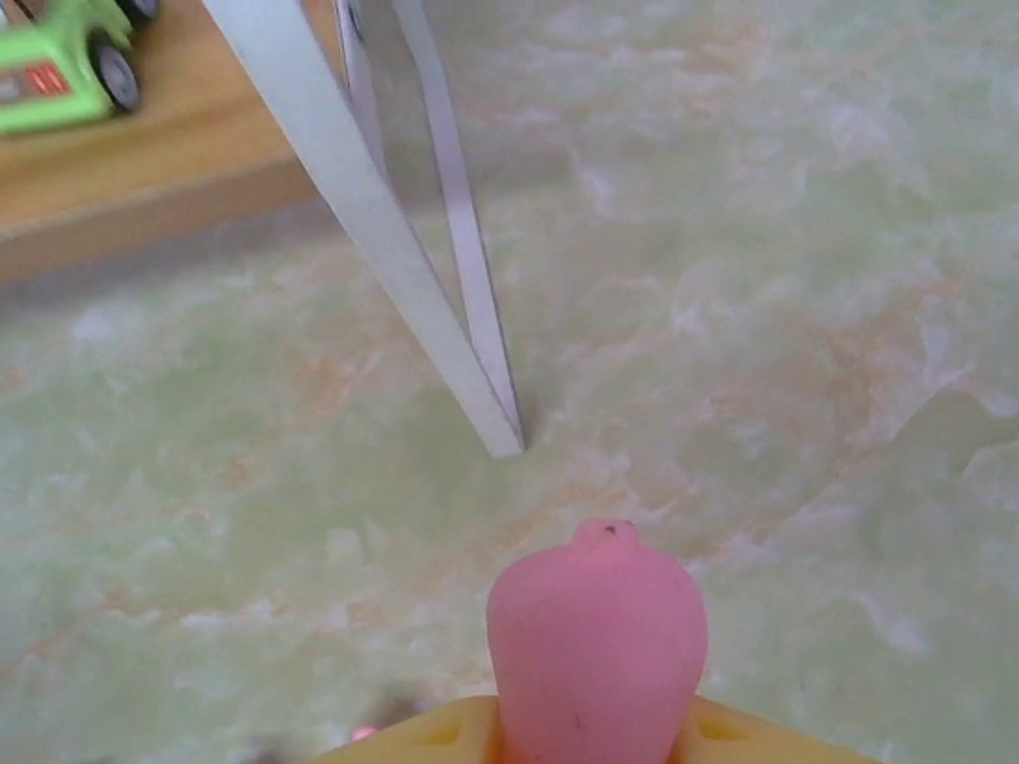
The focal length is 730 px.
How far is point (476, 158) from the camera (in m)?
0.328
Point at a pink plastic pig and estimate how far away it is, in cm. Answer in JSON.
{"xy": [595, 621], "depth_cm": 7.8}
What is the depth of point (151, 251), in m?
0.330
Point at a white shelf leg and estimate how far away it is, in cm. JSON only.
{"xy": [270, 36], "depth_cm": 10.2}
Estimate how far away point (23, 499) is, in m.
0.292
